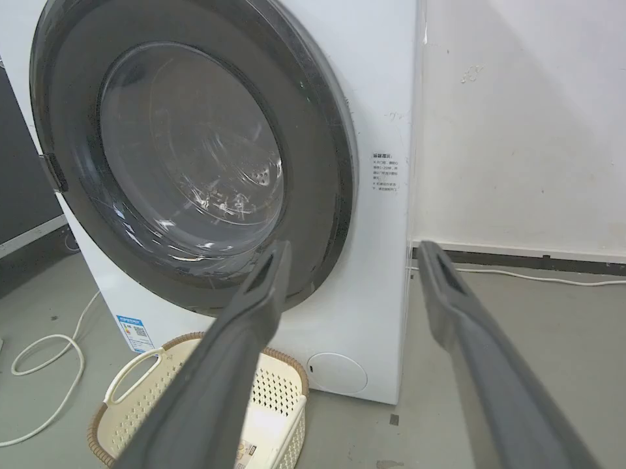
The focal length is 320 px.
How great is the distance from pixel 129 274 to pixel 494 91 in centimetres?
88.3

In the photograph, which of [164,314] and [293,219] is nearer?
[293,219]

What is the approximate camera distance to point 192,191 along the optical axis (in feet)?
1.804

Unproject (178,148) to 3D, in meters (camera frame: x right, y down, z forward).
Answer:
(-0.207, -0.133, 0.515)

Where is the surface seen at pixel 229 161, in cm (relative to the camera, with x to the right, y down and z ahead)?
(-12.4, -10.9, 49.3)

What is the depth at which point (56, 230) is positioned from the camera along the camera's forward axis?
127.5 cm

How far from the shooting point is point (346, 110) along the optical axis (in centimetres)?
34.7

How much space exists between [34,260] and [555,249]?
1.862m

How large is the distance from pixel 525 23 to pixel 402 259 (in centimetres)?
66.5

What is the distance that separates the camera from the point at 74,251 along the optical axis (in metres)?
1.329

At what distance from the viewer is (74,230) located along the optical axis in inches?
24.65

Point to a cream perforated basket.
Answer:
(145,364)

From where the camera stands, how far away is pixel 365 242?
431 millimetres

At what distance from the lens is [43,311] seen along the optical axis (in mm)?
1013

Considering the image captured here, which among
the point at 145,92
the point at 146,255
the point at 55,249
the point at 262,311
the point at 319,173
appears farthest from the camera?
the point at 55,249

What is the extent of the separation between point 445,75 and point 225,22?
622 mm

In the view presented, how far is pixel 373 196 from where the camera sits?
0.395m

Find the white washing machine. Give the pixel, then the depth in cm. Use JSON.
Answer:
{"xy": [379, 79], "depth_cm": 33.4}
